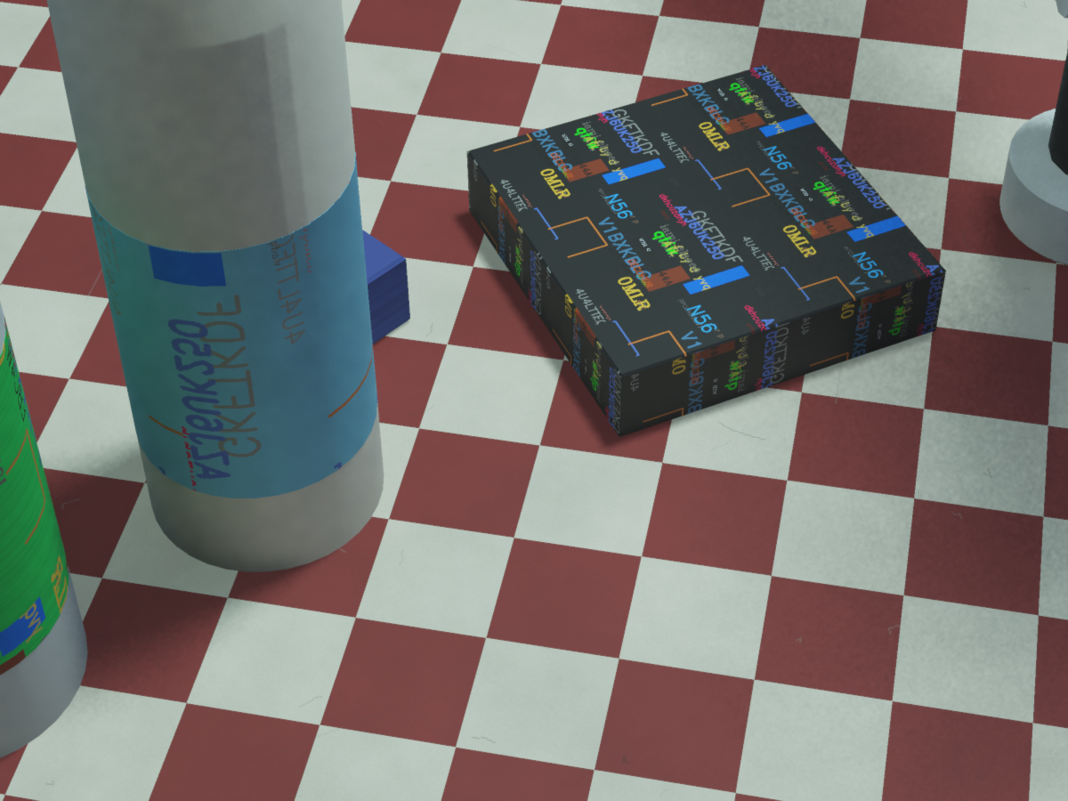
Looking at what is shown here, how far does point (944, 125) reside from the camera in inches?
37.70

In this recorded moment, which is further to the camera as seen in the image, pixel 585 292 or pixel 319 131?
pixel 585 292

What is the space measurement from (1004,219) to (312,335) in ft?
1.113

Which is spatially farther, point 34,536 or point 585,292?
point 585,292

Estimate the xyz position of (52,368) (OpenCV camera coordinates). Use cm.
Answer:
(-19.2, -1.3, 85.5)

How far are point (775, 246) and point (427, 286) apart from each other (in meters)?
0.145

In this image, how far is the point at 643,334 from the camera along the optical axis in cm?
81.6

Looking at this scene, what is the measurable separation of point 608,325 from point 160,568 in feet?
0.627

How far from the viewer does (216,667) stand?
74.9cm

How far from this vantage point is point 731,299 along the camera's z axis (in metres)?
0.829

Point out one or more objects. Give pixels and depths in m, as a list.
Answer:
- box (700, 246): 0.850 m

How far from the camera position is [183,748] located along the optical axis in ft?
2.379

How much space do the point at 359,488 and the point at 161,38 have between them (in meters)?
0.218

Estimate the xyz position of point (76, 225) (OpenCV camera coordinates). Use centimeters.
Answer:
(-19.5, -7.5, 91.6)

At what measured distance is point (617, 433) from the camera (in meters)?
0.825

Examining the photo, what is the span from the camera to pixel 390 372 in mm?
851

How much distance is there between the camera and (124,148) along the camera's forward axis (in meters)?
0.646

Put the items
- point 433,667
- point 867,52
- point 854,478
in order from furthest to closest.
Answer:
1. point 867,52
2. point 854,478
3. point 433,667
